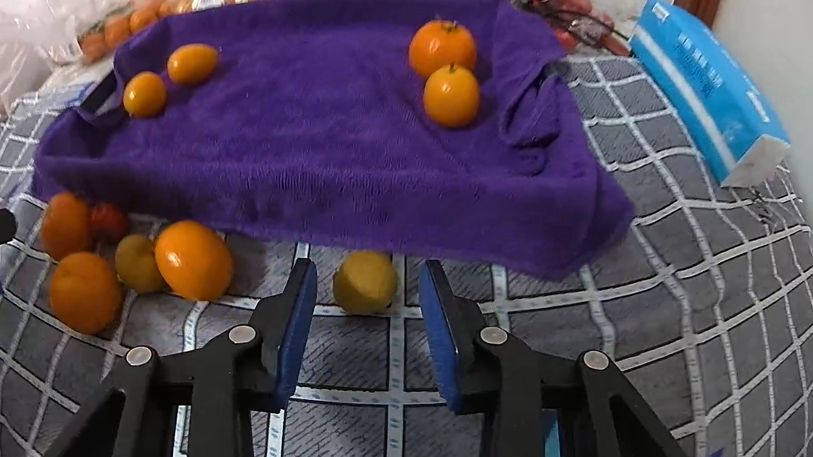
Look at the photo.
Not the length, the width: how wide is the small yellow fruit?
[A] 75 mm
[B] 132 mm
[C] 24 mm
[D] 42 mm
C
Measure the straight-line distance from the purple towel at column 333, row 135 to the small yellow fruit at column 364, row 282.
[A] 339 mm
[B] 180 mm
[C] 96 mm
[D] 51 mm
C
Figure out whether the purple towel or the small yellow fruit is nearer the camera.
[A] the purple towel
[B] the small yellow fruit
B
